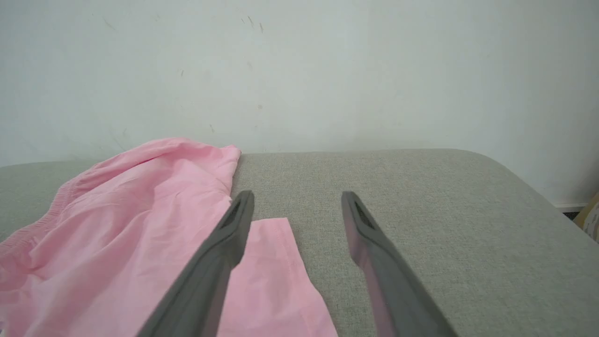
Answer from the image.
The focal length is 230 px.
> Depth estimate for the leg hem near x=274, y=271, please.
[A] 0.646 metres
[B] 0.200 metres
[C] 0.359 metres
B
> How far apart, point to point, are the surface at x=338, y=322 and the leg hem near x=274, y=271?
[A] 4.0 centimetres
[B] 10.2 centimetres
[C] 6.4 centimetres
C
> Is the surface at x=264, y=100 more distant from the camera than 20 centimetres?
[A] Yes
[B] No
A
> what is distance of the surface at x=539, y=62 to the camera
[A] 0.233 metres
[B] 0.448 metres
B
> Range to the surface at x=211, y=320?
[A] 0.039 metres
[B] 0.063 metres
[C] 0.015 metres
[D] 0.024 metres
B
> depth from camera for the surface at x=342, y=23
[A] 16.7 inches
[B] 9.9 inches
A
